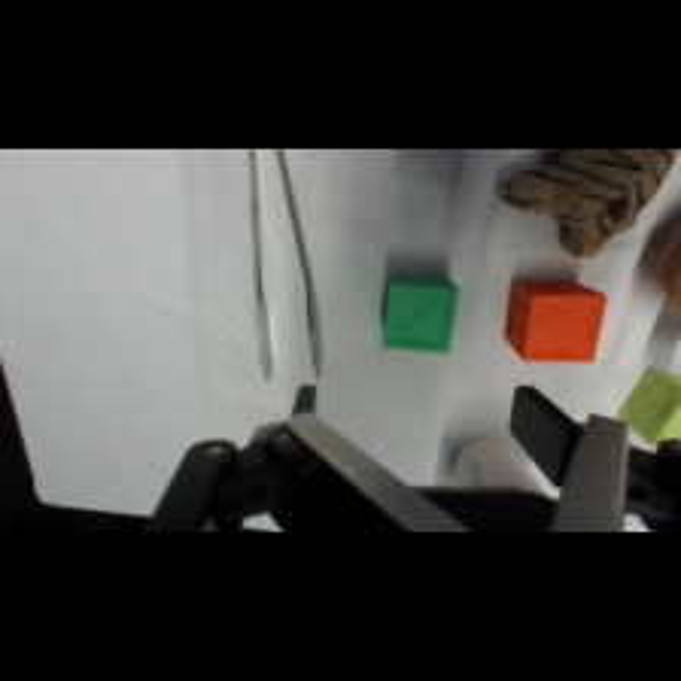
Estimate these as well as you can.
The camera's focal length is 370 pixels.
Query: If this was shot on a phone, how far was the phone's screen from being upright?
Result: around 70 degrees
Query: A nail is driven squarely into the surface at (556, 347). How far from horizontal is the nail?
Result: around 89 degrees
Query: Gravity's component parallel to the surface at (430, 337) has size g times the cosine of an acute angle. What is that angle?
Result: around 86 degrees
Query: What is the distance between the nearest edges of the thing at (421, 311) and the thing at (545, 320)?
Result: around 5.3 cm
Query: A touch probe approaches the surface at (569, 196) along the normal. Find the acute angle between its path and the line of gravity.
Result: around 47 degrees
